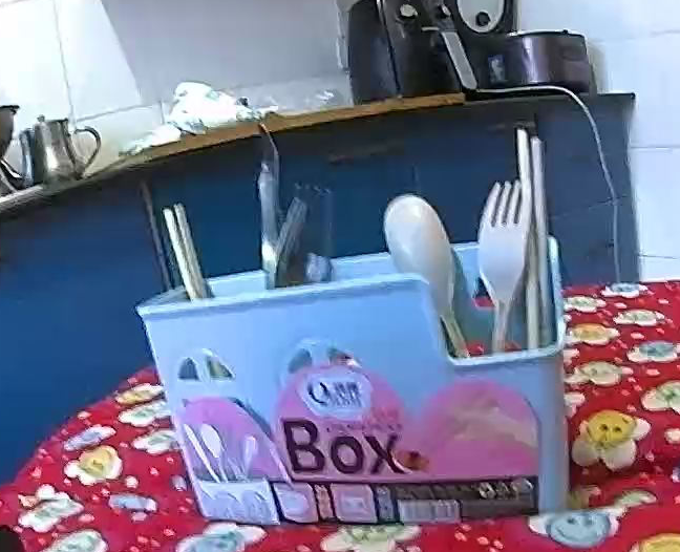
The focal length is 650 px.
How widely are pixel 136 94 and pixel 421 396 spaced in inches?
49.44

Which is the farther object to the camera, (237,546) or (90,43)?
(90,43)

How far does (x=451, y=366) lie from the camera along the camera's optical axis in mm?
248

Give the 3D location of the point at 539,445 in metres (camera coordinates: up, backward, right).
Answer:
(-0.068, -0.247, 0.082)

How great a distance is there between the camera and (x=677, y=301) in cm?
46.8

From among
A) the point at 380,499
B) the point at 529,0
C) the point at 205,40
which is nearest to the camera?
the point at 380,499

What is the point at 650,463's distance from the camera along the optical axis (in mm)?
280

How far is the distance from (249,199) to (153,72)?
608 millimetres

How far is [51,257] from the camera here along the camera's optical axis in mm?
768

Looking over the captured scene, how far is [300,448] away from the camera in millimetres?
275

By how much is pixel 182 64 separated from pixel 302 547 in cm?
131.6

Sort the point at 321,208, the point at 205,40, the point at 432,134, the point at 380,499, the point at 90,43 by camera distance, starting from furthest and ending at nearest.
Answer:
the point at 205,40, the point at 90,43, the point at 432,134, the point at 321,208, the point at 380,499

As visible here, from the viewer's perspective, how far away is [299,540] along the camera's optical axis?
26.6 cm

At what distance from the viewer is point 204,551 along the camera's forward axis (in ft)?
0.886

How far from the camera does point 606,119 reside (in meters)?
1.485

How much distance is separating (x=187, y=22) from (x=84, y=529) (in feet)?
4.279

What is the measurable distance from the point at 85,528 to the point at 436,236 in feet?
0.790

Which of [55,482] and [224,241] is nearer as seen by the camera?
[55,482]

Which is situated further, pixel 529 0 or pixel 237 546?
pixel 529 0

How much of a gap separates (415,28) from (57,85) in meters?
0.763

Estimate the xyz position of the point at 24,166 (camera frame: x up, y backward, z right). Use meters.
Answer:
(0.234, -1.136, -0.609)

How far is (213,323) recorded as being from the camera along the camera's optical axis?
28.0cm

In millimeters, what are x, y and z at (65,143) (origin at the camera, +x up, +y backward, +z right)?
(271, -1148, -526)
